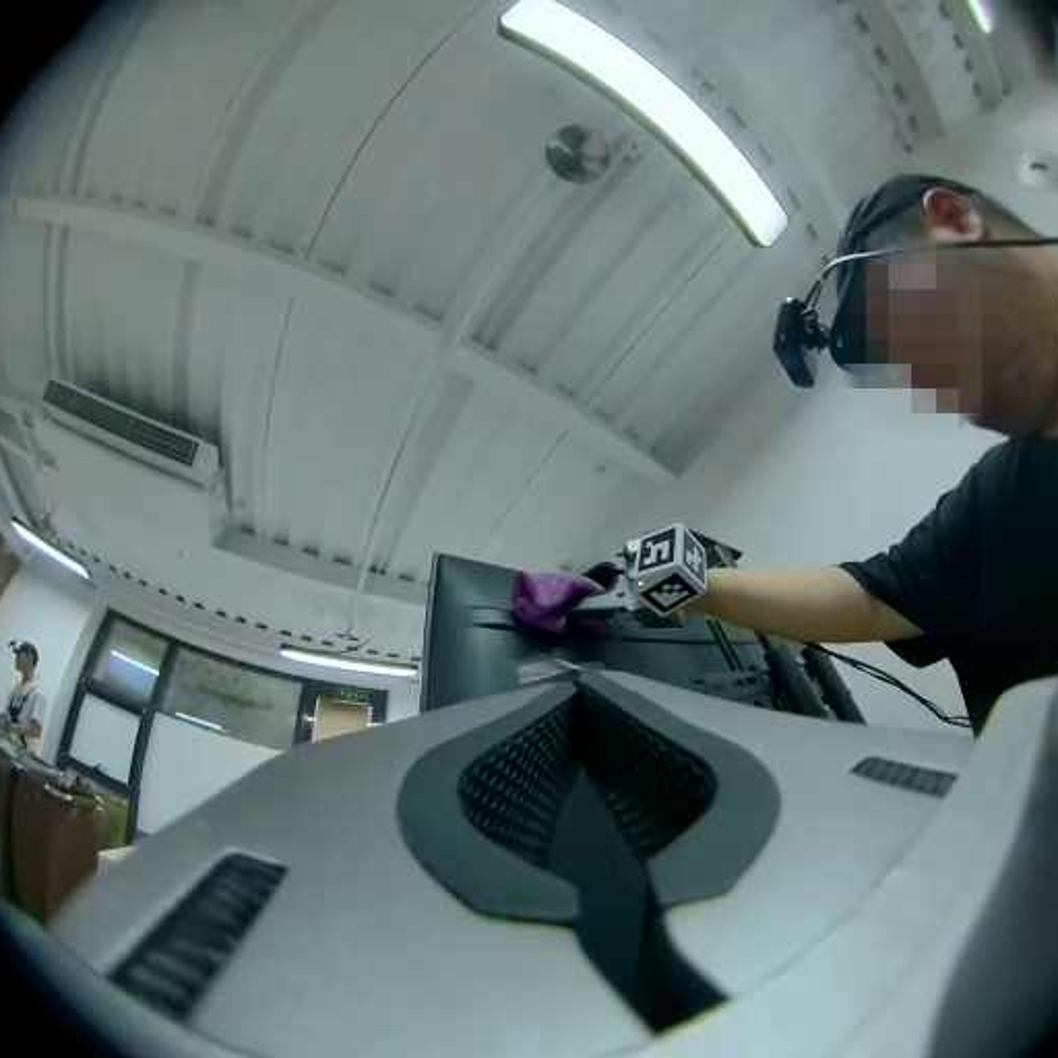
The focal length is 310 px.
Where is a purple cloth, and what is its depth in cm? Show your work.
Pixel: (542, 596)
Edge pixels: (558, 573), (558, 631)
Size in pixels = 631 - 573 = 58 px
Physical size ≈ 7.7 cm
Distance = focal length * physical size / size in pixels = 310 * 7.7 / 58 = 41.2 cm
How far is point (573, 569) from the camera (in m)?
2.516
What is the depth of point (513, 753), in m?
0.065
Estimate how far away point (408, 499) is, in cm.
176.8
